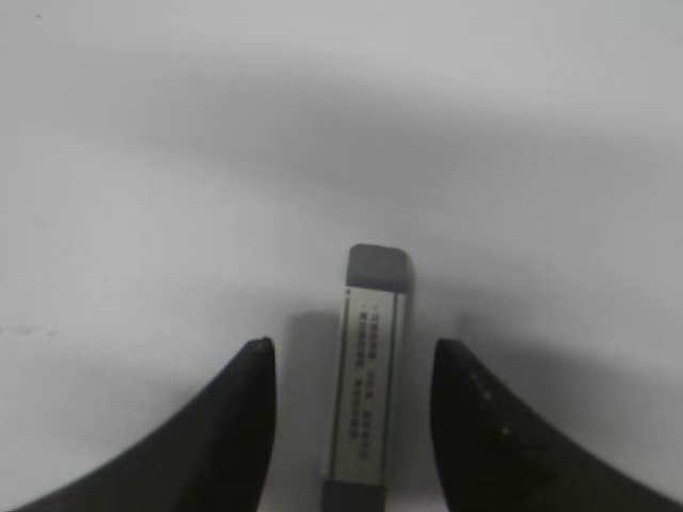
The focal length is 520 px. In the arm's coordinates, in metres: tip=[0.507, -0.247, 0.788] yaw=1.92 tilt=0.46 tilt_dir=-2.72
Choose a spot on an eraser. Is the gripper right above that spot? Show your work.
Eraser: pixel (368, 372)
Where the gripper would land: (352, 370)
Offset right in the image ~ 0.004 m
Offset up in the image ~ 0.000 m
Image right, in the arm's axes = (cos(yaw), sin(yaw)) = (cos(1.92), sin(1.92)) = (-0.342, 0.940)
Image up, in the arm's axes = (-sin(yaw), cos(yaw)) = (-0.940, -0.342)
Move = offset right * image right + offset up * image up = 0.004 * (-0.342, 0.940) + 0.000 * (-0.940, -0.342) = (-0.001, 0.004) m
Target = tip + move = (0.507, -0.247) + (-0.001, 0.004) = (0.506, -0.243) m
Distance to move = sqrt((-0.001)**2 + 0.004**2) = 0.004 m
Lined up (within 0.02 m)? 0.004 < 0.02, so yes
